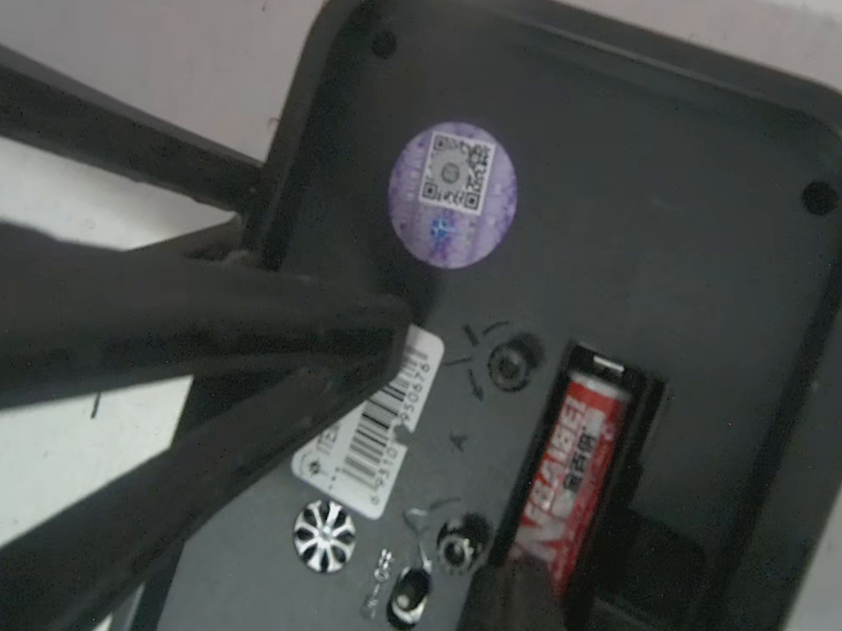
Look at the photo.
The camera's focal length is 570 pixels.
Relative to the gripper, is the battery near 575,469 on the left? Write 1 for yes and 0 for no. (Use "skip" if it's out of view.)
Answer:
0
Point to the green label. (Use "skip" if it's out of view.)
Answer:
skip
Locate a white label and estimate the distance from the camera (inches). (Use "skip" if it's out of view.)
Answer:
384,439, 4.4 inches
